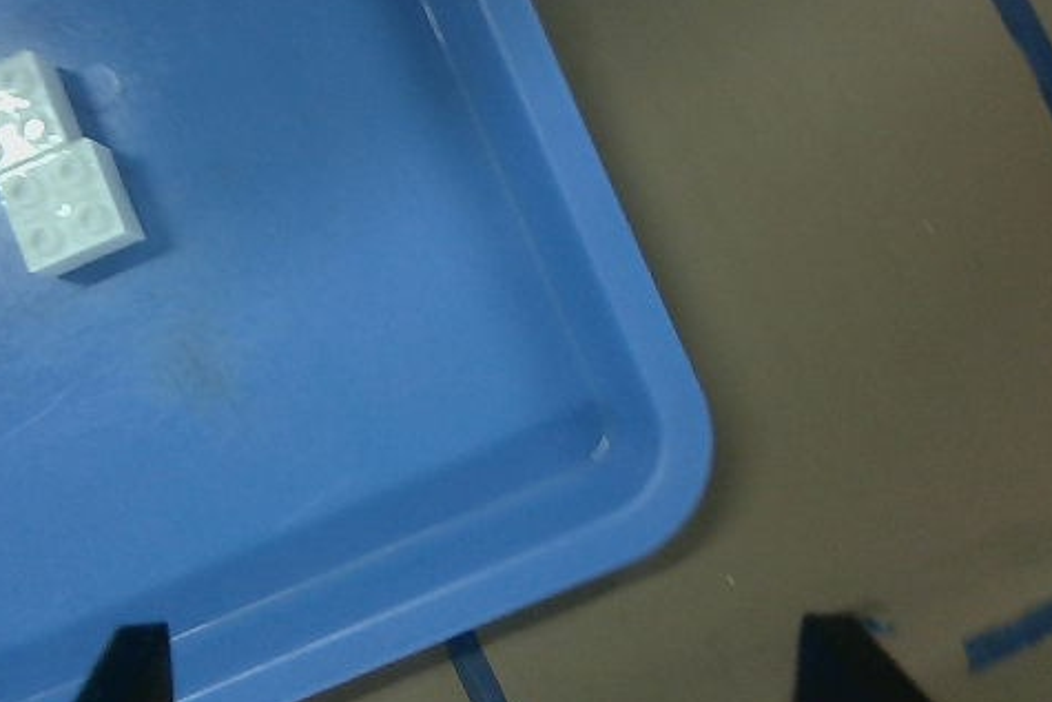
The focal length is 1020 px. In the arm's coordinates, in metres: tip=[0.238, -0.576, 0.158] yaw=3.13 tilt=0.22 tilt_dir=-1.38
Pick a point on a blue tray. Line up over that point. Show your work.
Blue tray: at (377, 404)
Going straight down, the gripper lands at: (468, 526)
Error right in the picture ≈ -0.028 m
Error up in the picture ≈ 0.037 m
Picture right, in the arm's axes = (cos(yaw), sin(yaw)) = (cos(3.13), sin(3.13)) = (-1.000, 0.012)
Picture up, in the arm's axes = (-sin(yaw), cos(yaw)) = (-0.012, -1.000)
Move = error right * picture right + error up * picture up = -0.028 * (-1.000, 0.012) + 0.037 * (-0.012, -1.000) = (0.028, -0.037) m
Target = tip + move = (0.238, -0.576) + (0.028, -0.037) = (0.266, -0.613) m
Length of the move = sqrt(0.028^2 + (-0.037)^2) = 0.046 m
Lined up to begin with (within 0.02 m)? 0.046 >= 0.02, so no
